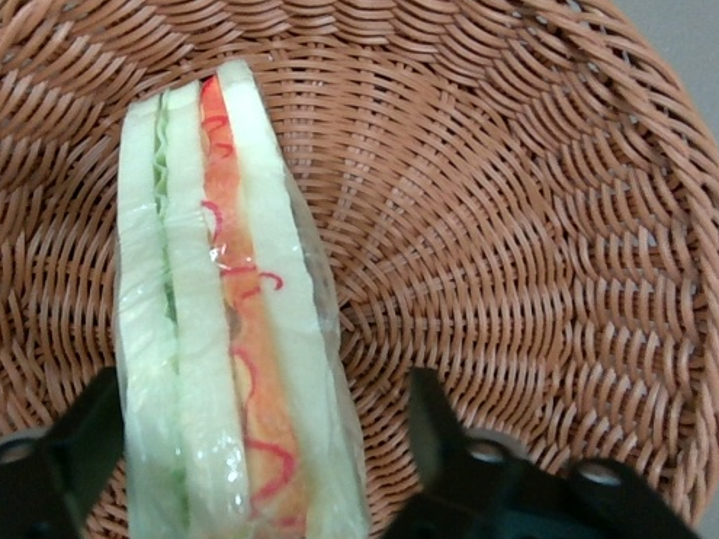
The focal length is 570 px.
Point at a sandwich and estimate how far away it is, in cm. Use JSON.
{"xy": [227, 329], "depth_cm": 13.2}
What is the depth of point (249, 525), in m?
0.111
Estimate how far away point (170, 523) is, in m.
0.112
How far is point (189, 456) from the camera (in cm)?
11.7
